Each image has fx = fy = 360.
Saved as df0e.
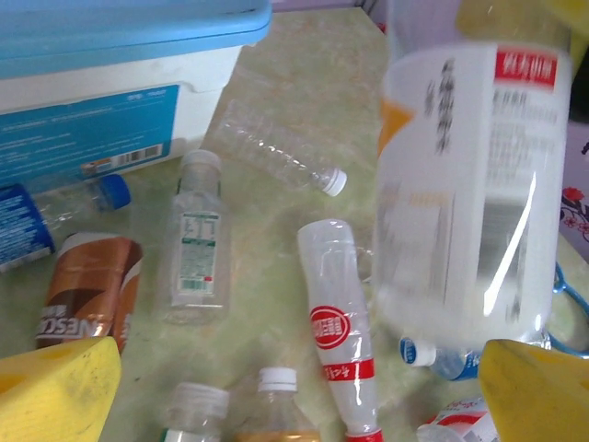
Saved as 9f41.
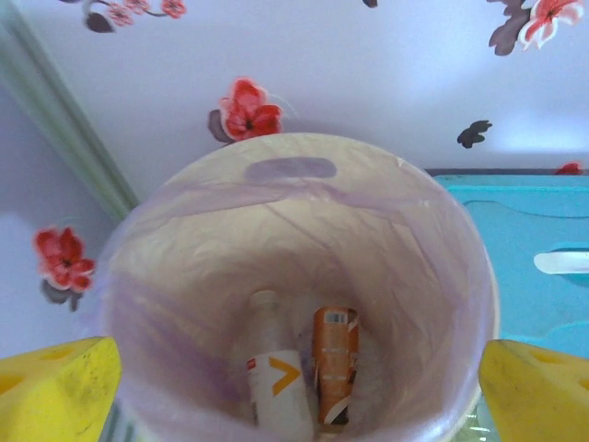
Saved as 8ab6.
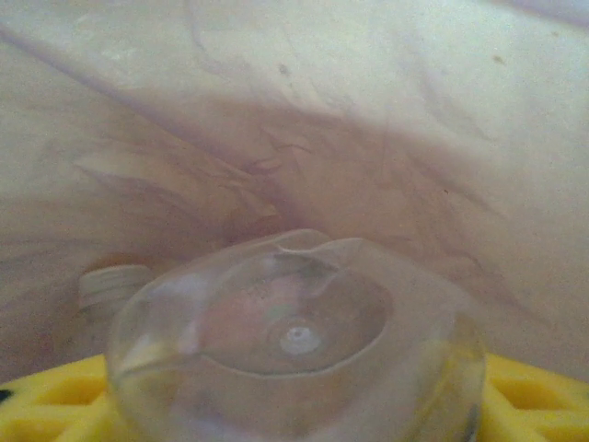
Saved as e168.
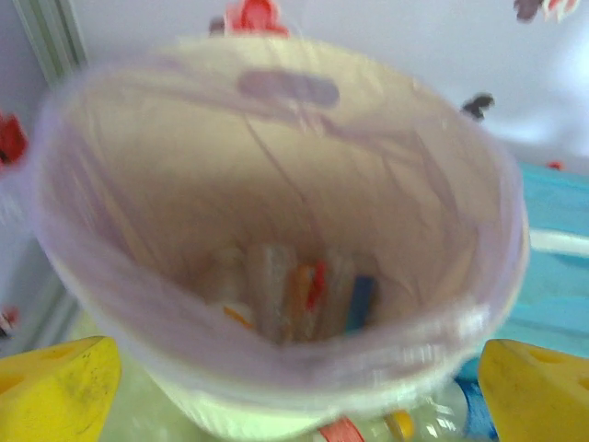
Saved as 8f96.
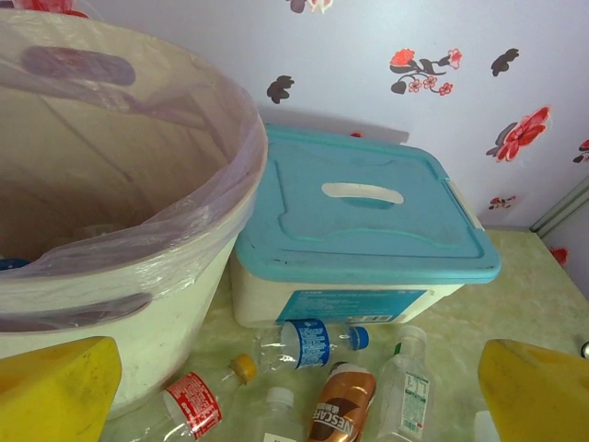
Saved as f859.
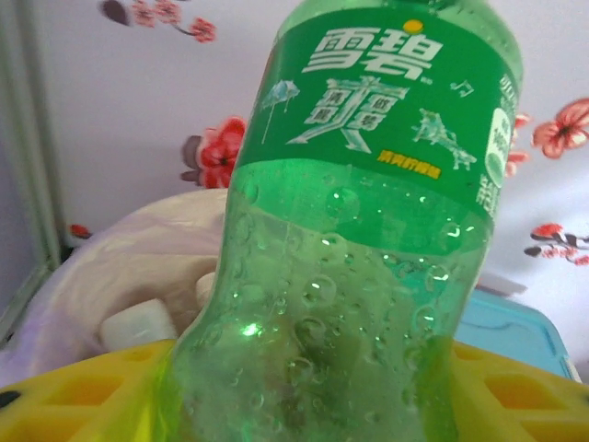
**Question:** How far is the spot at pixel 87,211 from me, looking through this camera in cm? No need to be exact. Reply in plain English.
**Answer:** Roughly 49 cm from the viewpoint.

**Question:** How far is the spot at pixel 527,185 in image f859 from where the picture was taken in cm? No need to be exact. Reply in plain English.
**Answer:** The spot at pixel 527,185 in image f859 sits about 42 cm away.

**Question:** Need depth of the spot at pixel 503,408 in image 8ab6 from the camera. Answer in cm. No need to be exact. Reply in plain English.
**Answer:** It's about 6 cm away.

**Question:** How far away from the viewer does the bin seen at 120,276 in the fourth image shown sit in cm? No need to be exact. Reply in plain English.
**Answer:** 14 cm, roughly.

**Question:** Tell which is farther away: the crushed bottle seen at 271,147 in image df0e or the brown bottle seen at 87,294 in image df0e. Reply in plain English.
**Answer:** The crushed bottle is the more distant one.

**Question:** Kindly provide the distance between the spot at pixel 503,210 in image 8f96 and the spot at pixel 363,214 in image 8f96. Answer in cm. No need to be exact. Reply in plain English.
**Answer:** Straight line: 55 cm.

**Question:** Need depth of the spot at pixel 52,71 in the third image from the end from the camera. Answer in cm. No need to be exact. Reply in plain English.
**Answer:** Maybe 39 cm.

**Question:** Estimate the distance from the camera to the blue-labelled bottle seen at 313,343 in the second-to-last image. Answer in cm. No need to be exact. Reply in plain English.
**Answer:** I'd estimate 44 cm.

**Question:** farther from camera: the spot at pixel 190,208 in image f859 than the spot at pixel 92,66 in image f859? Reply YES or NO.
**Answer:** NO

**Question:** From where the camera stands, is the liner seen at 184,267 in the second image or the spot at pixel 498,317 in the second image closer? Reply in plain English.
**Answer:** That would be the spot at pixel 498,317 in the second image.

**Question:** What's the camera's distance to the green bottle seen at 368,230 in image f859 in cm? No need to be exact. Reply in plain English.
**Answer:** Looks like 7 cm.

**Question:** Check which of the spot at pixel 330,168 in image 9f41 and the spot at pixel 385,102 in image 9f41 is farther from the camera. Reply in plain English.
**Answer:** It would be the spot at pixel 385,102 in image 9f41.

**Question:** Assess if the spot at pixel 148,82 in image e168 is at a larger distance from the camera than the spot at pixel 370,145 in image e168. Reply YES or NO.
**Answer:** NO

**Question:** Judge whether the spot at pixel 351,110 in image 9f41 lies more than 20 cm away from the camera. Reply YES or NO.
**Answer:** YES

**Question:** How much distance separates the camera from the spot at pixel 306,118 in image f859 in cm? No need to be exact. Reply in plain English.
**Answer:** Approximately 7 cm.

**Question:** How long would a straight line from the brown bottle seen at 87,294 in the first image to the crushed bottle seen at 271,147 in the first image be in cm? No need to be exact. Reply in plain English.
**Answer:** Around 27 cm, point to point.

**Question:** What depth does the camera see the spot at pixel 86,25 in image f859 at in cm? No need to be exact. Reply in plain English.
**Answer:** Estimated at 32 cm.

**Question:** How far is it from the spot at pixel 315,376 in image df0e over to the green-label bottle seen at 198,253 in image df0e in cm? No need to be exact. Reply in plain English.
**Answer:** Close to 16 cm.

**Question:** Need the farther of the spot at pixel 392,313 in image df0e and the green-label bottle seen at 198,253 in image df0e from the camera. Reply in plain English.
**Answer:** The green-label bottle seen at 198,253 in image df0e, I'd say.

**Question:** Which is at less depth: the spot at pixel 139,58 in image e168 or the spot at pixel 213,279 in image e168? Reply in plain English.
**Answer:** That would be the spot at pixel 139,58 in image e168.

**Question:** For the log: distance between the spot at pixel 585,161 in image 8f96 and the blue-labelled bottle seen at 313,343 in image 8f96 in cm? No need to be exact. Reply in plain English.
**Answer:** Best guess: 71 cm.

